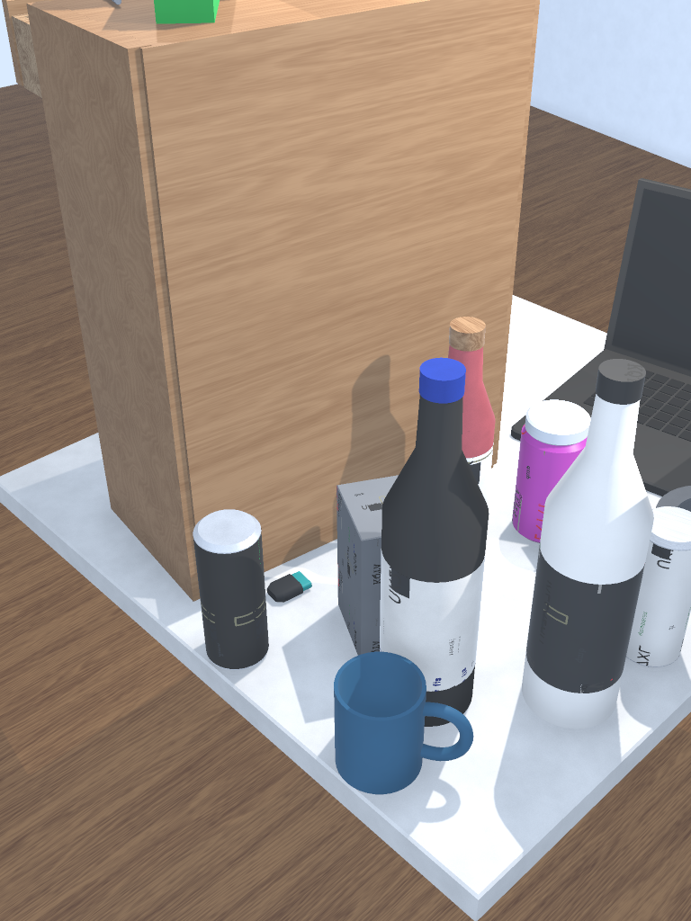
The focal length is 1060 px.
[request] In terms of distance to the camera, which is greater: the point at (488, 920) or the can near (663, 591)?
[reply] the point at (488, 920)
[request] How far from the camera would you say the point at (25, 746) is, in cm? Roughly is fine. Write numbers in words.
[reply] one hundred eighty-five centimetres
[request] What's the camera's distance to the bottle near (590, 564), in cm? Roughly is fine. Write numbers in words.
[reply] seventy-three centimetres
[request] For the point at (576, 170) and the plug near (288, 586), whose distance to the camera is larger?
[reply] the point at (576, 170)
[request] Find the distance between the point at (523, 254) and the plug near (288, 586). [cm] Roughly is fine. Write numbers in words.
[reply] two hundred seventy-nine centimetres
[request] what is distance between the bottle near (590, 564) and the point at (564, 698)
[cm] Roughly is fine. Write numbers in words.
[reply] fourteen centimetres
